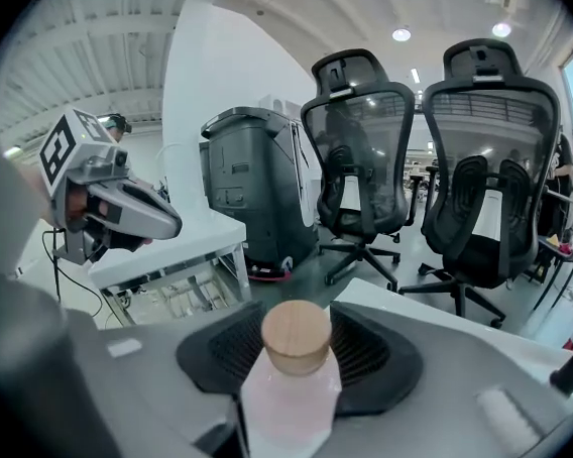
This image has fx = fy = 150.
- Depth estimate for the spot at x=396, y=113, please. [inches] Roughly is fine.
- The camera is 15 in from the spot at x=396, y=113.
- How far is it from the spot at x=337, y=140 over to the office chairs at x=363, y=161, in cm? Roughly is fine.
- Close to 16 cm.
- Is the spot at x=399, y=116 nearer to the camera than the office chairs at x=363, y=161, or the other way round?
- The spot at x=399, y=116 is in front.
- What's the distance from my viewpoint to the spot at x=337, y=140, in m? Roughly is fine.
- Looks like 0.63 m.
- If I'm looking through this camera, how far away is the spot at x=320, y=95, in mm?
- Somewhere near 551 mm.
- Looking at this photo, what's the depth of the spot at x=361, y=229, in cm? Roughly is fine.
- Roughly 67 cm.
